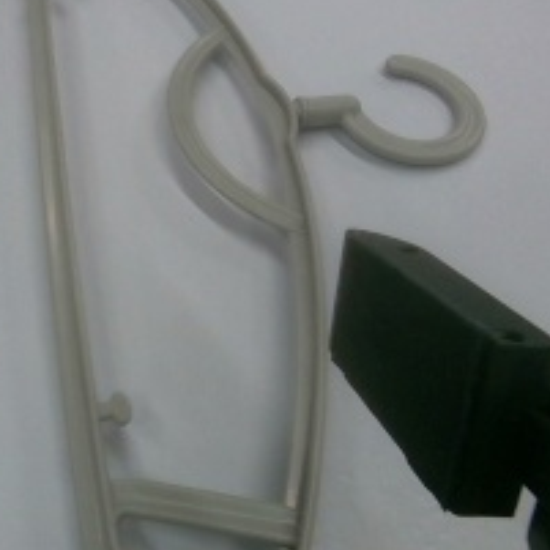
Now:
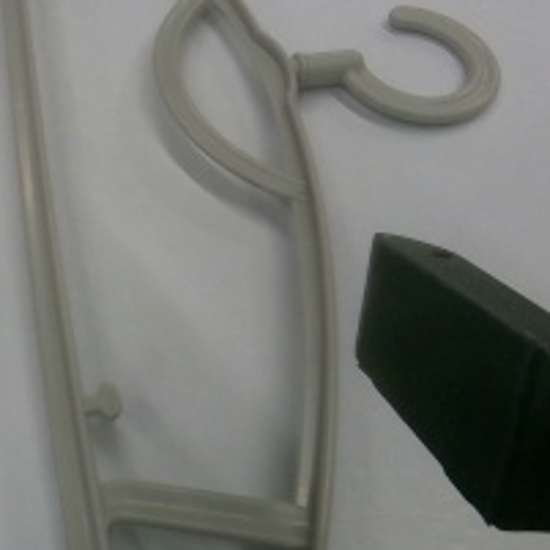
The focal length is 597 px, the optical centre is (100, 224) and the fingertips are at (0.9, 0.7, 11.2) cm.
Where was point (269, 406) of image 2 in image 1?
[265, 417]
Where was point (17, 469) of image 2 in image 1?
[36, 467]
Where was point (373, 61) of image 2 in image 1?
[369, 105]
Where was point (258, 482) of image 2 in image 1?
[252, 486]
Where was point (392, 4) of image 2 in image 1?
[389, 52]
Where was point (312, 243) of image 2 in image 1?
[307, 270]
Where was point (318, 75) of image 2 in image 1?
[318, 117]
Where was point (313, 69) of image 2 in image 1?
[313, 111]
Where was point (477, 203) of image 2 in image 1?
[462, 239]
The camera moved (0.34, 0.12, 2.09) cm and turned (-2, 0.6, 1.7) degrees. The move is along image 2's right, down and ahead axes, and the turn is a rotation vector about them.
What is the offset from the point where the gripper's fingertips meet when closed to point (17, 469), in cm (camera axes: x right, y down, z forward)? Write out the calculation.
Same point in image 1: (36, 467)
Lens distortion: small
Corrected for the turn = (36, 467) rotated by (2, -0.6, -1.7) degrees = (37, 445)
Parallax in y = 445 - 469 = -24 px
Pixels from centre = 445 - 224 = 221 px
Depth = (focal length × move down - pixels from centre × move ahead) / parallax = (597 × 0.12 - 221 × 2.09) / (-24) = (71.64 - 461.89) / (-24) = -390.25 / (-24) = 16.3 cm
Right of the camera = (x - centre x) × depth / focal length = (17 - 100) × 16.3 / 597 = -2.3 cm
Down from the camera = (y - centre y) × depth / focal length = (469 - 224) × 16.3 / 597 = 6.7 cm
Offset = (right, down, depth) - fingertips = (-2.3, 6.7, 16.3) - (0.9, 0.7, 11.2) = (-3.2, 6.0, 5.1) cm
If I closed now, would that point be between the fingertips? no
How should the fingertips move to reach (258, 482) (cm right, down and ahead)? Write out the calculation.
Same point in image 1: (252, 486)
Lens distortion: small
Corrected for the turn = (252, 486) rotated by (2, -0.6, -1.7) degrees = (250, 456)
Parallax in y = 456 - 482 = -26 px
Pixels from centre = 456 - 224 = 232 px
Depth = (focal length × move down - pixels from centre × move ahead) / parallax = (597 × 0.12 - 232 × 2.09) / (-26) = (71.64 - 484.88) / (-26) = -413.24 / (-26) = 15.9 cm
Right of the camera = (x - centre x) × depth / focal length = (258 - 100) × 15.9 / 597 = 4.2 cm
Down from the camera = (y - centre y) × depth / focal length = (482 - 224) × 15.9 / 597 = 6.9 cm
Offset = (right, down, depth) - fingertips = (4.2, 6.9, 15.9) - (0.9, 0.7, 11.2) = (3.3, 6.2, 4.7) cm
If I closed now, would that point be between the fingertips? no
